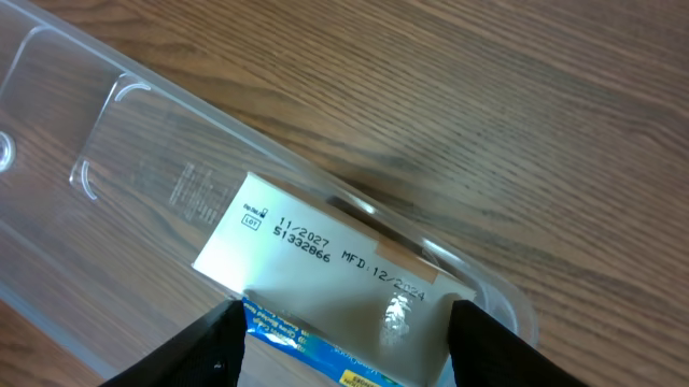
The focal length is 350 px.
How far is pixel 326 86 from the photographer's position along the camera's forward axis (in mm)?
244

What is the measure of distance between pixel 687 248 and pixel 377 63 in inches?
8.68

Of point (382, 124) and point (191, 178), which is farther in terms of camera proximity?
point (191, 178)

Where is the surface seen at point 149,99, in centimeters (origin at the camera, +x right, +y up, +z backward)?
(-14.9, 7.2, -26.8)

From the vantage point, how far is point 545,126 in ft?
0.72

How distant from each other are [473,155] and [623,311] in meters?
0.13

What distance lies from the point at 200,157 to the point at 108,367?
0.18 metres

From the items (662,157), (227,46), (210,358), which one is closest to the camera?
(210,358)

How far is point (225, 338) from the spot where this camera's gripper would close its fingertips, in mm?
30

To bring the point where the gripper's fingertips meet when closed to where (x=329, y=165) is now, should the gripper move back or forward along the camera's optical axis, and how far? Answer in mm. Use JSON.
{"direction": "forward", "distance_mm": 149}

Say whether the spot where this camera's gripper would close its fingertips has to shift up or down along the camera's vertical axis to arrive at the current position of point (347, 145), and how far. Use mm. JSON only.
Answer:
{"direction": "up", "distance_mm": 67}

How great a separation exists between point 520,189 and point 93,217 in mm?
319

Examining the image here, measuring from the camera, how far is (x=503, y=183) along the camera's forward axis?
0.22m

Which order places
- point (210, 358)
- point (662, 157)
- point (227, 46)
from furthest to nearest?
point (227, 46), point (662, 157), point (210, 358)

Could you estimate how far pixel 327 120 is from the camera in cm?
24.4

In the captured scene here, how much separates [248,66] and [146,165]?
110 mm

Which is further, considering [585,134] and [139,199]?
[139,199]

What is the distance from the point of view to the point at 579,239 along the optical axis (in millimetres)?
216

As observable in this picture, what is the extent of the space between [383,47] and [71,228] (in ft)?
0.93

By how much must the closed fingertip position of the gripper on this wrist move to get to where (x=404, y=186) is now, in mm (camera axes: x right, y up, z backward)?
(42, 39, -140)

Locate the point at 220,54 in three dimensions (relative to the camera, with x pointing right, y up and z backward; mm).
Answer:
(-90, 103, -258)

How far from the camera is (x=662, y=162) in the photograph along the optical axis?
0.683 feet

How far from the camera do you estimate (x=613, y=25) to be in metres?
0.21

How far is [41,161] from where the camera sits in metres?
0.29

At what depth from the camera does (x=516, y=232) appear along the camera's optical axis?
0.731 feet

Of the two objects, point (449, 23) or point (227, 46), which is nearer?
point (449, 23)

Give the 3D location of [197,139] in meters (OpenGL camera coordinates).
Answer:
(-0.108, 0.040, -0.261)
